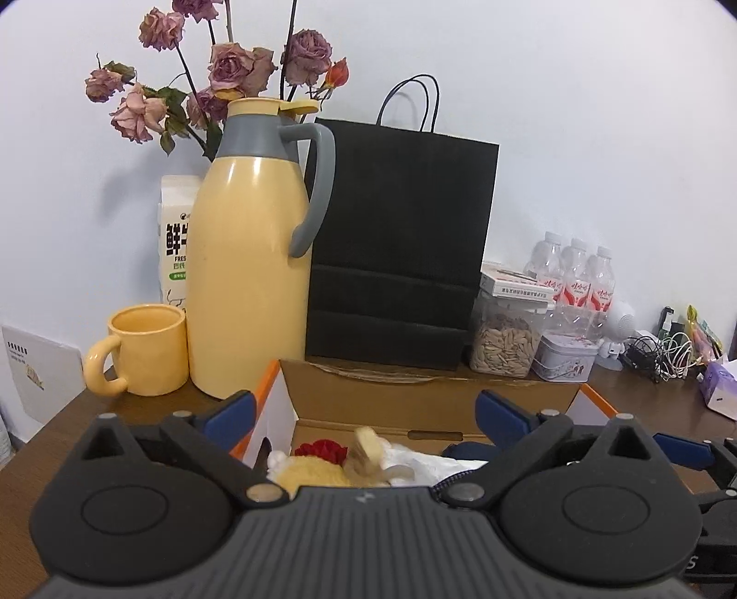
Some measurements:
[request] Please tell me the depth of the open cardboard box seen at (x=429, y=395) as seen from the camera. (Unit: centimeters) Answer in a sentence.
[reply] I'd estimate 31.7 cm.
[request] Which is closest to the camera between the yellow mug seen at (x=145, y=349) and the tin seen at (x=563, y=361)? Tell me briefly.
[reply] The yellow mug, I think.
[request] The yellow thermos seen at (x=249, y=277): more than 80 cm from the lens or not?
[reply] no
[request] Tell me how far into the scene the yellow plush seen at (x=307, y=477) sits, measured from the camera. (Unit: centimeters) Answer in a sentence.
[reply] It's roughly 17.1 cm from the lens.
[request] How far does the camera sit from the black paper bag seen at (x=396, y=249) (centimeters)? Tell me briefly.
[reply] About 45.2 cm.
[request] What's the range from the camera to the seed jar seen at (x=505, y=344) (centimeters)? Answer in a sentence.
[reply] I'd say 47.0 cm.
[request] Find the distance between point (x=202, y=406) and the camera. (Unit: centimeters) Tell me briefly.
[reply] About 32.1 cm from the camera.
